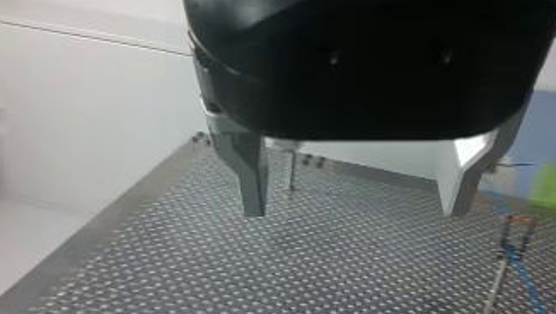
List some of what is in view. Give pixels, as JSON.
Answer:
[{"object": "clip", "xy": [512, 236]}]

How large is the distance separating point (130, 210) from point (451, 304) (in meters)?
0.511

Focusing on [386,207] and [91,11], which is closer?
[386,207]

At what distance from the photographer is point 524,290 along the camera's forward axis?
0.728 meters

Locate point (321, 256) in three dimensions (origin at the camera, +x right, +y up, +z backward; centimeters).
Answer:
(6.5, -15.0, -77.0)

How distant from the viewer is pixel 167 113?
1.718 metres

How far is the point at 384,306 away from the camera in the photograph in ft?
2.226

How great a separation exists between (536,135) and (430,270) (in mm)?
652

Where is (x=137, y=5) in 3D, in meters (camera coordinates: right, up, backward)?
(-0.480, 0.516, -1.858)

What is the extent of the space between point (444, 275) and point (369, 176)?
0.310 metres

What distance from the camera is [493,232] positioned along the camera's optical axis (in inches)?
34.02

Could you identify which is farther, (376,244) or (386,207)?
(386,207)

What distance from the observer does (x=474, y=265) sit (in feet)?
2.553

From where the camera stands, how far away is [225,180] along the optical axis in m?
0.963

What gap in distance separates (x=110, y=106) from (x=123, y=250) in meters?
1.125

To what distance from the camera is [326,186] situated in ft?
3.175

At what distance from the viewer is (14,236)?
6.389ft

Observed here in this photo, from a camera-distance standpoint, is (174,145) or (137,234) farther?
(174,145)
